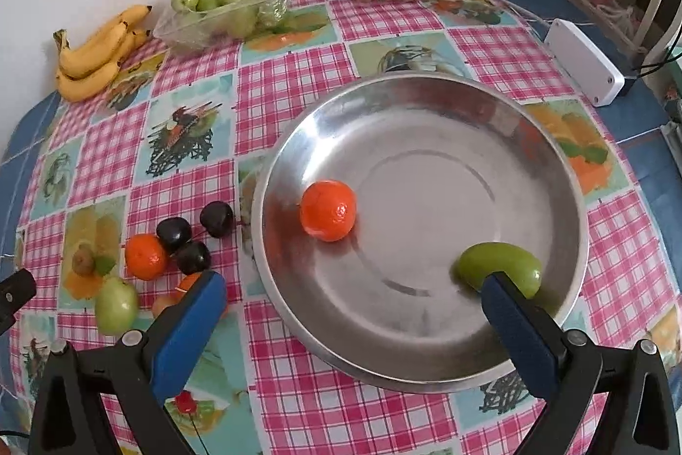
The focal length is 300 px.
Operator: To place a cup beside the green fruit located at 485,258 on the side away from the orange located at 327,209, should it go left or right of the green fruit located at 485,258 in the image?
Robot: right
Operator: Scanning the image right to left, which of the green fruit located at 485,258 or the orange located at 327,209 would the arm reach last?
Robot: the orange
